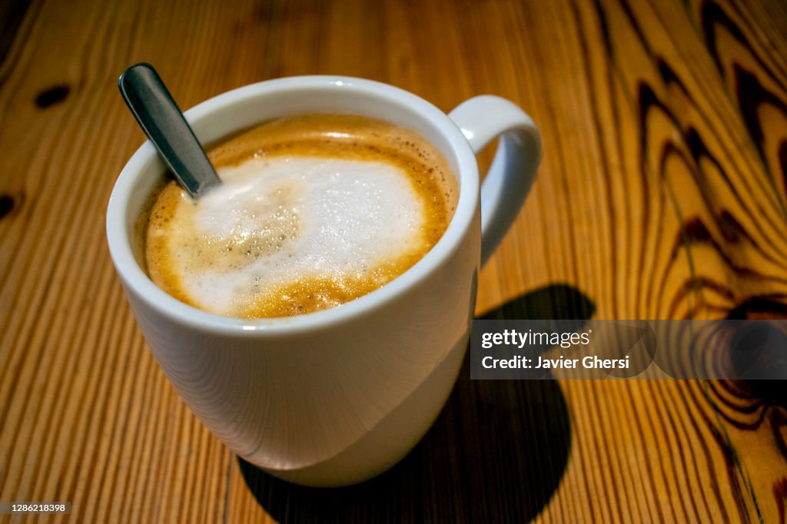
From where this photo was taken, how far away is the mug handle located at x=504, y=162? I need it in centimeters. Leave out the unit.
27.6

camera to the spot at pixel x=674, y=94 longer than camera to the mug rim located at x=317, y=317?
Yes.

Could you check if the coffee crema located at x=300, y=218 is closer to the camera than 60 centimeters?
Yes.

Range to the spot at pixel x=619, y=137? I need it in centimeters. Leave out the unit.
34.6

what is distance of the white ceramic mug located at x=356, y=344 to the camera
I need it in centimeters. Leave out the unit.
21.5

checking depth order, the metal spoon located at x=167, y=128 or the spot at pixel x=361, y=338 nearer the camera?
spot at pixel x=361, y=338

